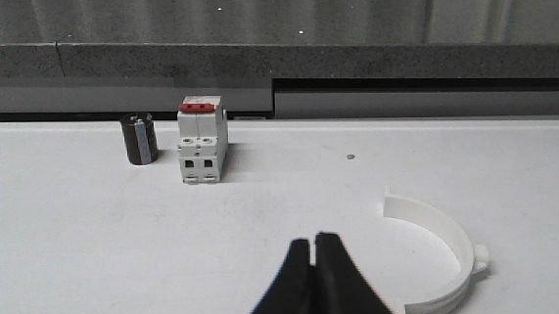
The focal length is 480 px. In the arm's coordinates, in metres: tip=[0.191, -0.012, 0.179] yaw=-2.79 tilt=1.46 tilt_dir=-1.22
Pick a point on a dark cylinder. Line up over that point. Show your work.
Dark cylinder: at (138, 126)
Spot straight below the gripper: below the picture
Gap right in the picture ~ -0.176 m
Gap up in the picture ~ 0.342 m
Picture right, in the arm's axes = (cos(yaw), sin(yaw)) = (cos(-2.79), sin(-2.79)) = (-0.939, -0.344)
Picture up, in the arm's axes = (-sin(yaw), cos(yaw)) = (0.344, -0.939)
Move = gap right * picture right + gap up * picture up = -0.176 * (-0.939, -0.344) + 0.342 * (0.344, -0.939) = (0.283, -0.261) m
New position = tip + move = (0.191, -0.012) + (0.283, -0.261) = (0.474, -0.273) m
Distance to move = sqrt(0.283**2 + (-0.261)**2) = 0.385 m
Lined up already (within 0.02 m)? 0.385 >= 0.02, so no
